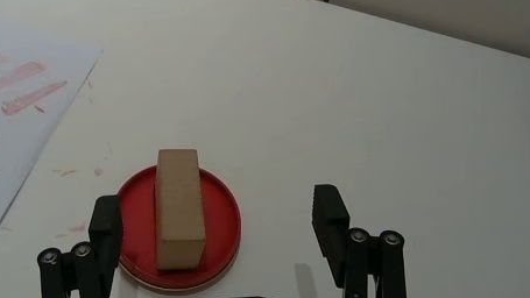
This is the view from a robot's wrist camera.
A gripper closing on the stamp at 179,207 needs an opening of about 20 mm.
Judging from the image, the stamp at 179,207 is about 53 mm long.
